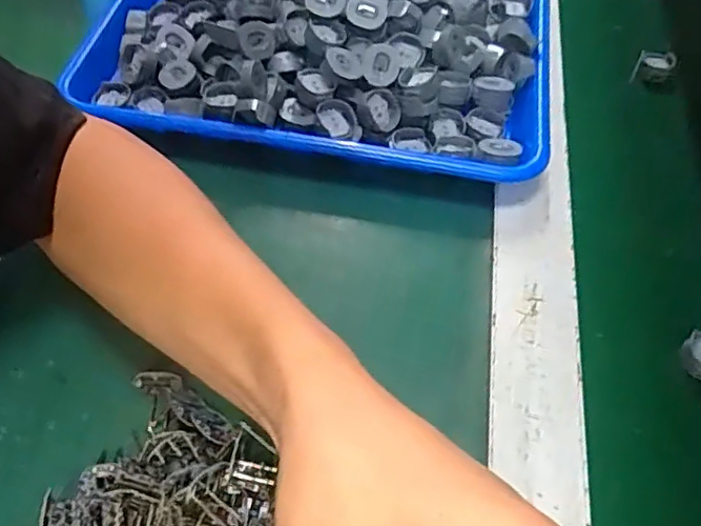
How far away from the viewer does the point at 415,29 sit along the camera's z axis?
47.7 cm

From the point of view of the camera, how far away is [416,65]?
18.66 inches

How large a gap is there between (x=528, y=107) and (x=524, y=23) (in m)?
0.087

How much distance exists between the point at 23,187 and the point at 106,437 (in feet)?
0.424

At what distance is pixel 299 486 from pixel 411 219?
0.271 metres

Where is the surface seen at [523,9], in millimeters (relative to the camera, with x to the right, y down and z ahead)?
(136, -199, 530)

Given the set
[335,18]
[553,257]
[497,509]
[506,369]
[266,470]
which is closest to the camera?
[497,509]

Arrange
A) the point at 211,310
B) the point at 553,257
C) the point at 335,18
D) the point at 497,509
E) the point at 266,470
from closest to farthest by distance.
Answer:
the point at 497,509 → the point at 211,310 → the point at 266,470 → the point at 553,257 → the point at 335,18

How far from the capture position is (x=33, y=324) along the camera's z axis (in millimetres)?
366

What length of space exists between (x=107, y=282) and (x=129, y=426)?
8.1 centimetres

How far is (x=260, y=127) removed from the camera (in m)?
0.426

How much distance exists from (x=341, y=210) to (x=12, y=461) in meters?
0.242

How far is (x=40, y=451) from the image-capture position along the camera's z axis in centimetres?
32.0

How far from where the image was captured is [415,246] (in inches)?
16.52

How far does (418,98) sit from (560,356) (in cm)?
19.4

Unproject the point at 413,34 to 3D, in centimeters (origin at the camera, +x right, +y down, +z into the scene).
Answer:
(4.5, -16.2, 47.5)

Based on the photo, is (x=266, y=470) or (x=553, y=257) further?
(x=553, y=257)

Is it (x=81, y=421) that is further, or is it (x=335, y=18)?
(x=335, y=18)

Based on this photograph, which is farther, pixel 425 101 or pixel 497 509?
pixel 425 101

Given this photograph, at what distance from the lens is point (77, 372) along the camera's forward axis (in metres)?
0.347

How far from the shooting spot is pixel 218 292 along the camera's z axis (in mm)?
245

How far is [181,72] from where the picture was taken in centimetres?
46.3

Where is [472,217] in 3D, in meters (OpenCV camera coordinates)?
(0.079, -0.029, 0.430)
